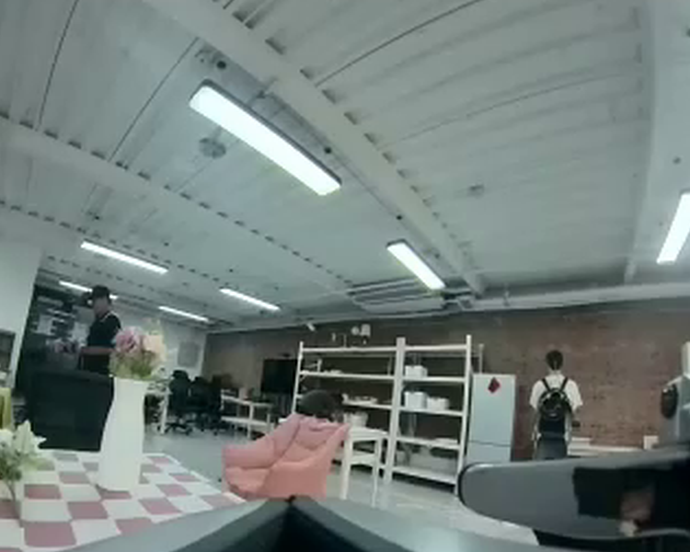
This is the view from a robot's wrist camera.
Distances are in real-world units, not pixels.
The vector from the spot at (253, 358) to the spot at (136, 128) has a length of 4.96 m.
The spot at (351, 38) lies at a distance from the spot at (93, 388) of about 2.35 m.
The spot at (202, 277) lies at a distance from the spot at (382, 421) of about 3.82 m.
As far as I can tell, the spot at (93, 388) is 1.29 m from the camera.
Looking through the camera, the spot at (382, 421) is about 4.74 m away.
